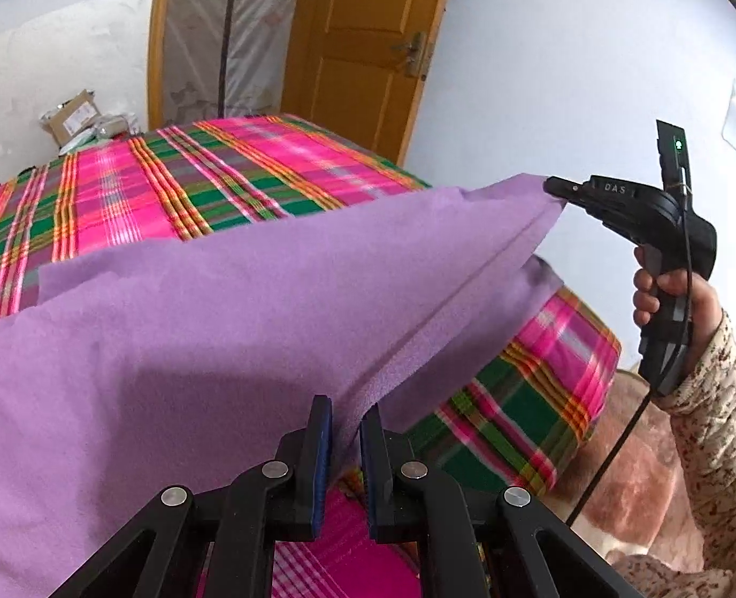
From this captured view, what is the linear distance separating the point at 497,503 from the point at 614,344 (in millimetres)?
307

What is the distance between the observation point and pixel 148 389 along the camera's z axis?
138 mm

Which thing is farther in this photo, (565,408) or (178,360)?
(565,408)

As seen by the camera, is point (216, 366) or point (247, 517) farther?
point (216, 366)

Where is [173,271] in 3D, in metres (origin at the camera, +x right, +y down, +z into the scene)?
(-0.134, -0.021, 0.200)

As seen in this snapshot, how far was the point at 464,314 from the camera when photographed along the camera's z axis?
18.3cm

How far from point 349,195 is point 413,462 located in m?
0.330

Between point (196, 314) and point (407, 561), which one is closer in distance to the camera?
point (407, 561)

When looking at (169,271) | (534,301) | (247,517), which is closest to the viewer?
(247,517)

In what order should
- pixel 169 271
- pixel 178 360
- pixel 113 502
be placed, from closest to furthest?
pixel 113 502, pixel 178 360, pixel 169 271

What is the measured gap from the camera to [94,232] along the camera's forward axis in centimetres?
23.6

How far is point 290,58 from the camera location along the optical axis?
4.662ft

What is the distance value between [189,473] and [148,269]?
0.489 feet

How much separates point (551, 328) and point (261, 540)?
0.928 feet

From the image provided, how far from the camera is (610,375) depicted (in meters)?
0.239

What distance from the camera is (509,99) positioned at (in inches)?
37.26

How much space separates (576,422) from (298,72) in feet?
6.007

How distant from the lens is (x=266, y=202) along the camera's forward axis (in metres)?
0.321

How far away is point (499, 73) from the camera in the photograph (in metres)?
0.917

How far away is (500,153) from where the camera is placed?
1069mm

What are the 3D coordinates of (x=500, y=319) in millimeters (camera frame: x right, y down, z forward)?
(106, 15, 251)

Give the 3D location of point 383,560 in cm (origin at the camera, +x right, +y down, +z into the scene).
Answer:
(0.9, 11.8, 11.6)

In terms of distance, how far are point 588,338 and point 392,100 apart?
1.114 m
